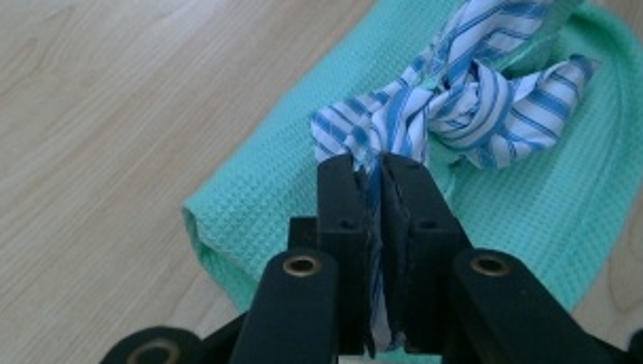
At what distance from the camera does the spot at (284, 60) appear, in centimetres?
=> 20.6 centimetres
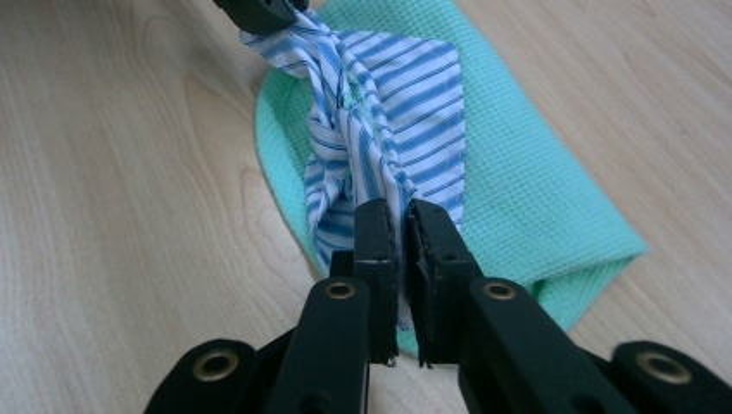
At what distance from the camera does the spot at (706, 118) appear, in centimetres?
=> 21.0 centimetres
